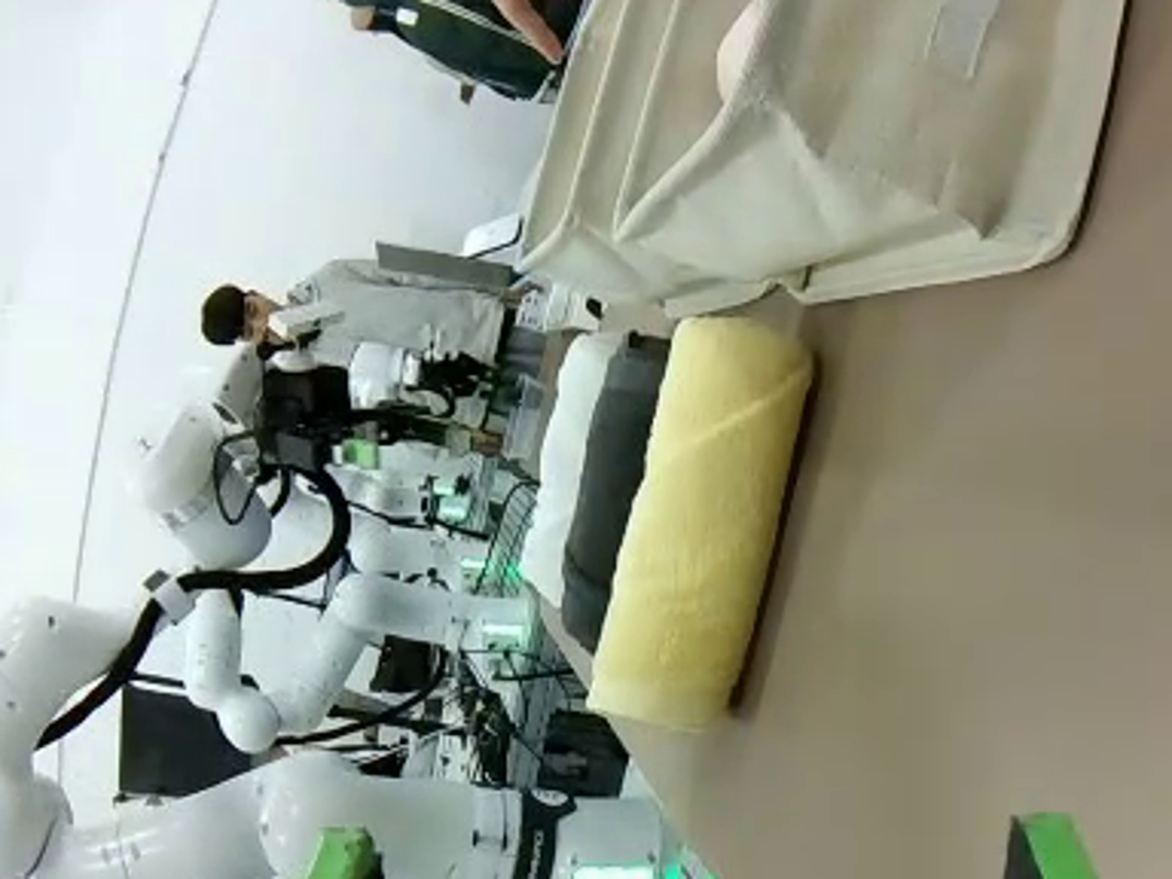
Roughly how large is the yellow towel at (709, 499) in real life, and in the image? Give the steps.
Real size ~ 20.9 cm
Opposite edges: (654, 721), (753, 324)
Size in the image = sqrt((753 - 654)**2 + (721 - 324)**2) = 409 px
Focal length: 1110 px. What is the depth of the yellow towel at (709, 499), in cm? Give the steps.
Depth = focal length * real size / size in the image = 1110 * 20.9 / 409 = 56.7 cm
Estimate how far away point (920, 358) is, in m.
0.473
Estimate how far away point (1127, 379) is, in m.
0.333
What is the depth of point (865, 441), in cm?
51.3
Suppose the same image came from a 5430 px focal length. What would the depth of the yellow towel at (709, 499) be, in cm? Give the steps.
Depth = focal length * real size / size in the image = 5430 * 20.9 / 409 = 277.5 cm
